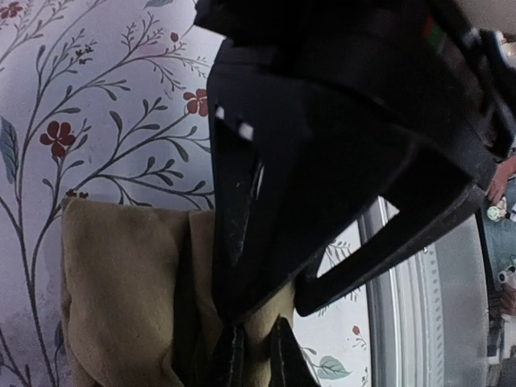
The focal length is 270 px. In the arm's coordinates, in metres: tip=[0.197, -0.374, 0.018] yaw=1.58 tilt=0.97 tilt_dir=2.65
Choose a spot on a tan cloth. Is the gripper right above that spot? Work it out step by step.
Tan cloth: at (142, 326)
Where the gripper would land: (256, 328)
Error right in the picture ~ -0.043 m
Error up in the picture ~ 0.001 m
Picture right, in the arm's axes = (cos(yaw), sin(yaw)) = (cos(1.58), sin(1.58)) = (-0.009, 1.000)
Picture up, in the arm's axes = (-sin(yaw), cos(yaw)) = (-1.000, -0.009)
Move = error right * picture right + error up * picture up = -0.043 * (-0.009, 1.000) + 0.001 * (-1.000, -0.009) = (-0.001, -0.043) m
Target = tip + move = (0.197, -0.374) + (-0.001, -0.043) = (0.196, -0.417) m
Length of the move = sqrt((-0.001)**2 + (-0.043)**2) = 0.043 m
Lined up (within 0.02 m)? 0.043 >= 0.02, so no
